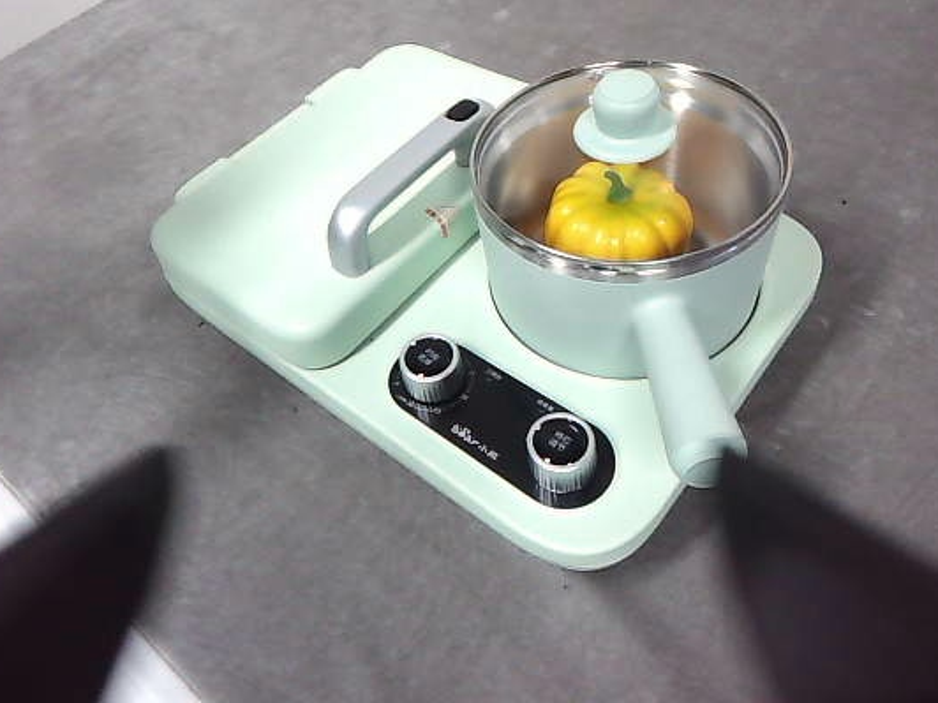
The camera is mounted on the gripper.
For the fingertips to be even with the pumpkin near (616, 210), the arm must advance thirty-one centimetres.
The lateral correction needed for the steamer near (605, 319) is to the right.
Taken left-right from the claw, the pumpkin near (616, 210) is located ten centimetres right.
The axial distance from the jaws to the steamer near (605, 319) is twenty-five centimetres.
